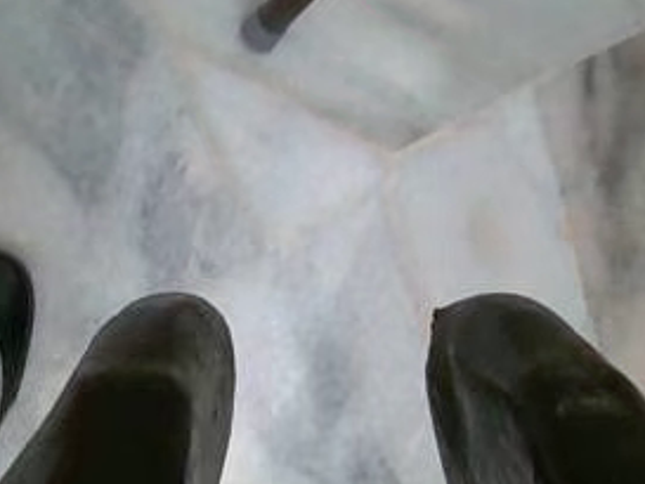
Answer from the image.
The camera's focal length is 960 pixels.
the point at column 568, row 223 distance from viewpoint: 28.2in
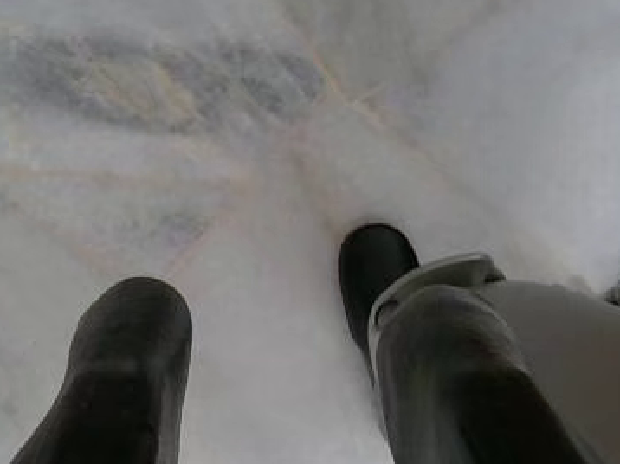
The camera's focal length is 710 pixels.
the point at column 563, row 160 distance from viewpoint: 25.3in
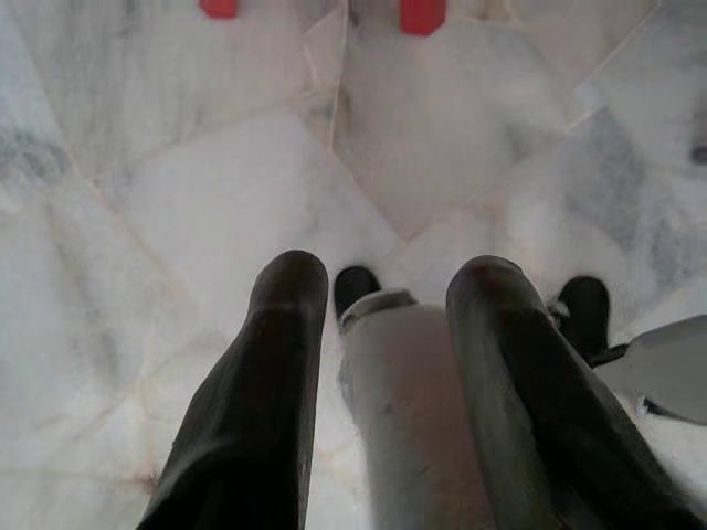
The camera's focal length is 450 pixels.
the point at column 304, row 162 distance from viewpoint: 25.0in
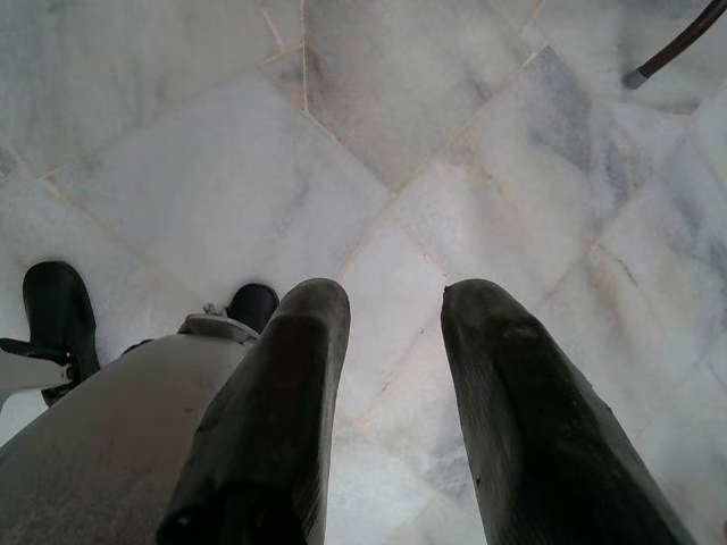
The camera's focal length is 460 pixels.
the point at column 436, row 107 distance from viewpoint: 26.5in
